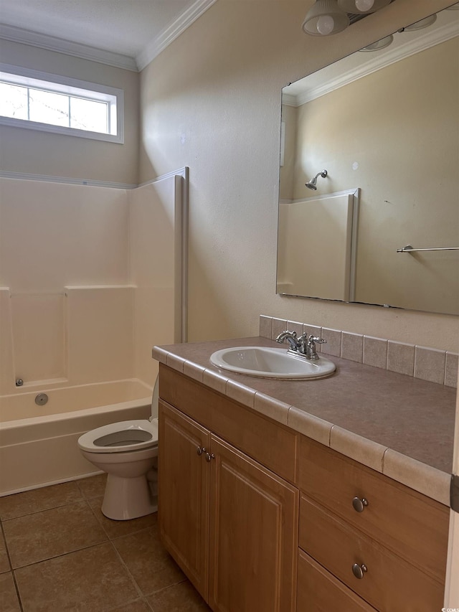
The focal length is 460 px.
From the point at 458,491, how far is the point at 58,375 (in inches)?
128

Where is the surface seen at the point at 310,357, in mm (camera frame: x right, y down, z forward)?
(303, 192, 1705)

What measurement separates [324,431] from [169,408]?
949mm

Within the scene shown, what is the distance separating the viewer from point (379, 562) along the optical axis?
0.94 m

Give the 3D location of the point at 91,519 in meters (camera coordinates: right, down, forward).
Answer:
(-0.69, 1.08, 2.31)

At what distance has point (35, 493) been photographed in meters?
2.56

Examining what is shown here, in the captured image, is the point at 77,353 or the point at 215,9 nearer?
the point at 215,9

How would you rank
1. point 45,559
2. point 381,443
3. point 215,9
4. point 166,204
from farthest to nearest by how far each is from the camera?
point 166,204 > point 215,9 > point 45,559 > point 381,443

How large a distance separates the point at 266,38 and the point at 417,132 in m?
1.07

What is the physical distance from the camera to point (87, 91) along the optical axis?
3.48 meters

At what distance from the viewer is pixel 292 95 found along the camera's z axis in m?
2.03

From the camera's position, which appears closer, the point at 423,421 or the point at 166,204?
the point at 423,421

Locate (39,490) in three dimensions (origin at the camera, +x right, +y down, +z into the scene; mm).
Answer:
(-1073, 1043, 2594)

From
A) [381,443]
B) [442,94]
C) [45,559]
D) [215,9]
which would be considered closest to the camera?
[381,443]

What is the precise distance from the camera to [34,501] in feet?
8.12

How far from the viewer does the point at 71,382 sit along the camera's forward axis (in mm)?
3438

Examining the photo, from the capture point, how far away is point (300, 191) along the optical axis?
6.63 ft

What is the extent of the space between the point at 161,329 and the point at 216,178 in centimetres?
113

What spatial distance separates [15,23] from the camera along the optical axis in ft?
10.0

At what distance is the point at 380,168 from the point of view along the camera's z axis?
165 centimetres

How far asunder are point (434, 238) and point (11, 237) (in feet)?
9.22

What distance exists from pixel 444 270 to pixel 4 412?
2.93 metres
